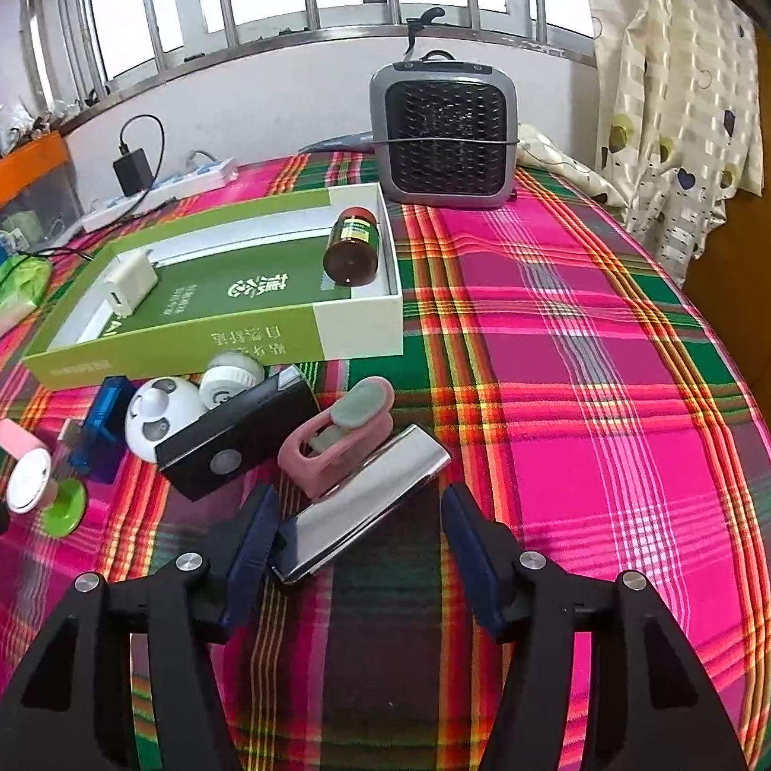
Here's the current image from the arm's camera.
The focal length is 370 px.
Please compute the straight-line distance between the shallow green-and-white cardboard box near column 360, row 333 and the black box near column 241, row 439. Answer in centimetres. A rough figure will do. around 7 centimetres
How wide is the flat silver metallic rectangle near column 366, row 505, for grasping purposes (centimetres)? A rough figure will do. around 2 centimetres
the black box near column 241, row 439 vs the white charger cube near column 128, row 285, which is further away the white charger cube
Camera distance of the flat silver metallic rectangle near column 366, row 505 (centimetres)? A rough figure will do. around 12 centimetres
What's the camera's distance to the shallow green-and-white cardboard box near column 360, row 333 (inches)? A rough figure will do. around 6 inches
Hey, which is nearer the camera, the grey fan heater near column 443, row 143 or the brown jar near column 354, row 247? the brown jar
